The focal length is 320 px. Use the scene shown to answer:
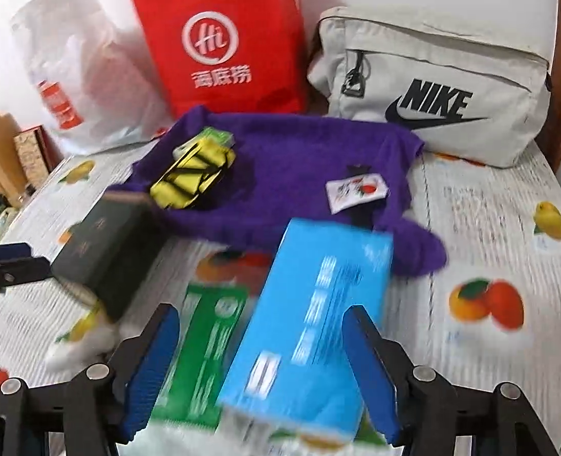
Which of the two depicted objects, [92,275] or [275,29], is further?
[275,29]

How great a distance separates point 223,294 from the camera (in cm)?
25.6

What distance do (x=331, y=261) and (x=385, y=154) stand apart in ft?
0.665

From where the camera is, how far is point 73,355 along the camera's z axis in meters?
0.243

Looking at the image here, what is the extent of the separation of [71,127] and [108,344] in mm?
403

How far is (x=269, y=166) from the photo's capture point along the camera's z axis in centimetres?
40.8

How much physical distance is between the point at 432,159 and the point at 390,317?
0.244 meters

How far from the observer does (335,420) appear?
0.156m

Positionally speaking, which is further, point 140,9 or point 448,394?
point 140,9

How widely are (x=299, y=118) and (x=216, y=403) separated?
0.367m

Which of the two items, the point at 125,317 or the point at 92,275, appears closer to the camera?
the point at 92,275

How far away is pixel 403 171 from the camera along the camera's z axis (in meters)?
0.329

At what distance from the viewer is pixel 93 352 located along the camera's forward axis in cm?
24.3

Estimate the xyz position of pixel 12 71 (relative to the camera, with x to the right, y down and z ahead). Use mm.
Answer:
(-760, -454, 570)

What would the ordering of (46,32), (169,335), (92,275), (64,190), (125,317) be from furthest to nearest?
(64,190), (46,32), (125,317), (92,275), (169,335)

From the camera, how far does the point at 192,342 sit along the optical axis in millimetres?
222

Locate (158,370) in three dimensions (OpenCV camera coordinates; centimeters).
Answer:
(-3.9, 4.6, 8.9)

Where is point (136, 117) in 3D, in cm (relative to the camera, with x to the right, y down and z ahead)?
(-24.4, -19.1, 47.6)

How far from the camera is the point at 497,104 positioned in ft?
1.025

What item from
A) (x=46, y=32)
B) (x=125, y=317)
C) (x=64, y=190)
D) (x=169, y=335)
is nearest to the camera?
(x=169, y=335)

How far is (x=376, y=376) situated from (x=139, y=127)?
53.3 cm

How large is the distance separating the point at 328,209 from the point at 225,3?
311 millimetres

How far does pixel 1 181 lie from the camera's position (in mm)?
780
